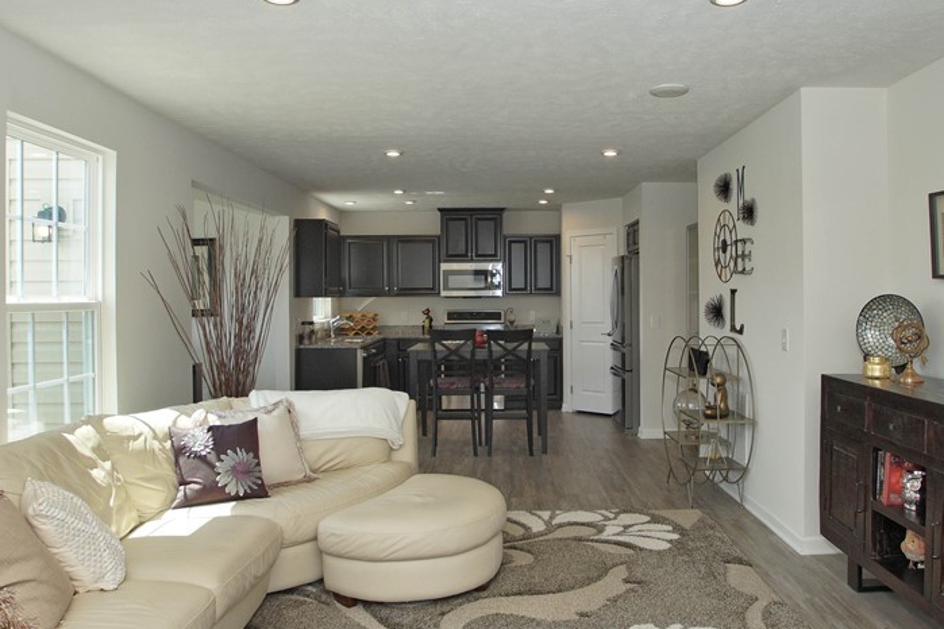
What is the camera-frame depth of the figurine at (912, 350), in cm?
292.5
